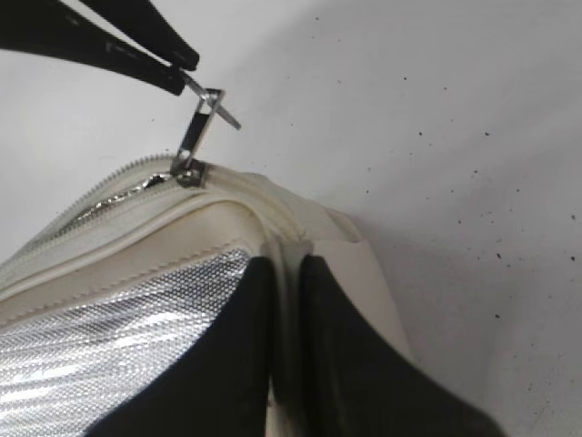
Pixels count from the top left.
Compute the depth of the surface at (393,185) in camera coordinates. Measure in millimetres. Roughly is fine. Digits only.
194
If I'm looking through this camera, how far away is the surface at (339,54) (millimetres)? Roughly is fine. Digits only.
203
Report the depth difference of the surface at (95,353) with respect to the surface at (388,352). Measure in millimetres. Roughly is fine. Digits only.
82
camera to the surface at (426,67) distance pls
Measure in millimetres. Roughly is fine. Digits only.
190
